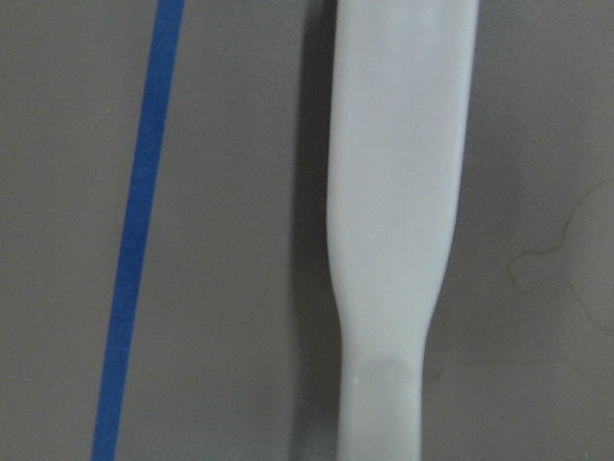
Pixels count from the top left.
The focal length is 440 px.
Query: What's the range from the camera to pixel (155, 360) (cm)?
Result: Roughly 18.6 cm.
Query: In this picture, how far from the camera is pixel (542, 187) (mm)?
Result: Roughly 180 mm.
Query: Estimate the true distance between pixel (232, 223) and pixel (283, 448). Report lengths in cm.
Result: Roughly 10.0 cm.
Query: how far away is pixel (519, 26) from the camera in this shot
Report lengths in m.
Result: Roughly 0.172 m.
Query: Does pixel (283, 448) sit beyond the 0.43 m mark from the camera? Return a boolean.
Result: False
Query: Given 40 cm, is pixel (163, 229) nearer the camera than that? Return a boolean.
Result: True
